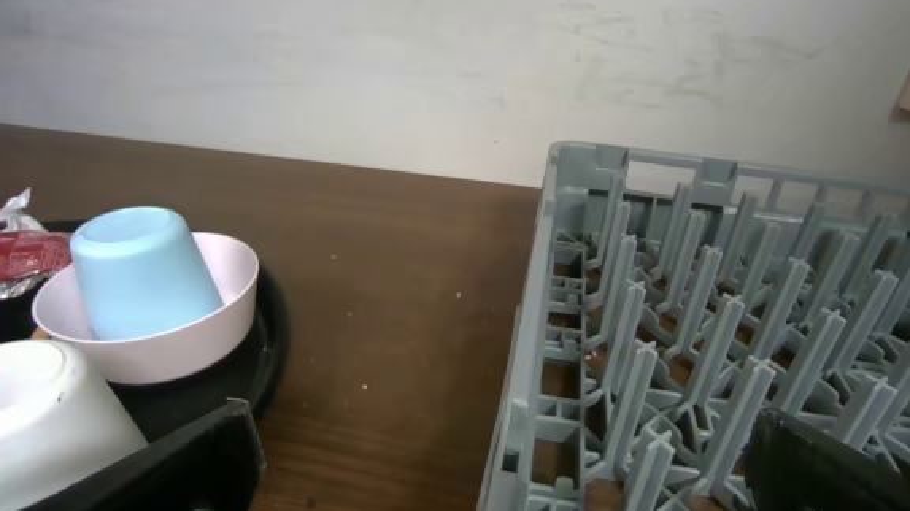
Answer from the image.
the way the light blue cup has to move sideways to be horizontally centred in the shot: right.
Best lateral move for the gripper to line up with the white bowl at (159, 357): left.
